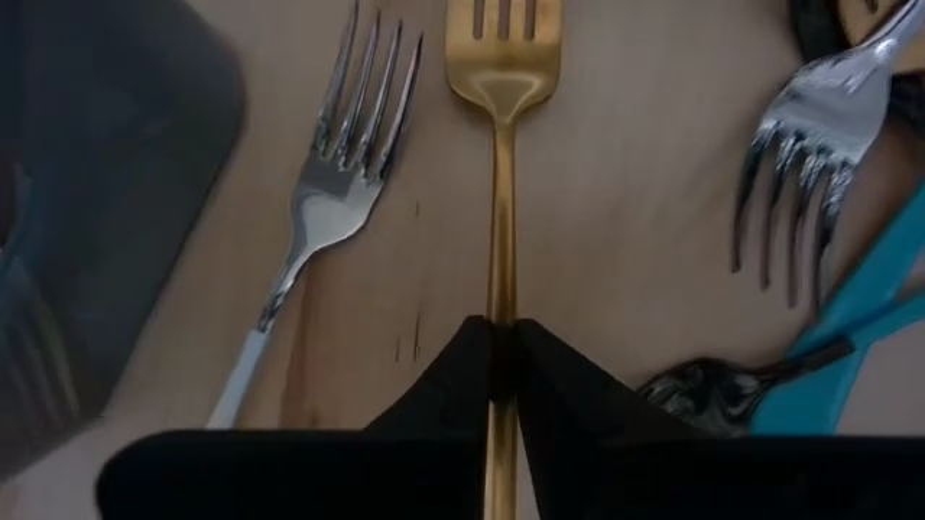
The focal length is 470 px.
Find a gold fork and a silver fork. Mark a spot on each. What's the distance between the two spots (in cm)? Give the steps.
Gold fork: at (502, 44), depth: about 10.9 cm
Silver fork: at (824, 117), depth: about 11.1 cm
Offset across the image: about 8.0 cm
Depth offset = 11.1 - 10.9 = 0.2 cm
Straight-line distance = sqrt(offset across the image^2 + depth offset^2) = sqrt(8.0^2 + 0.2^2) = 8.0 cm
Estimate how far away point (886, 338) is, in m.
0.114
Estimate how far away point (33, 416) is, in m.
0.120
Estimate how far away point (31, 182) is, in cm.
11.8
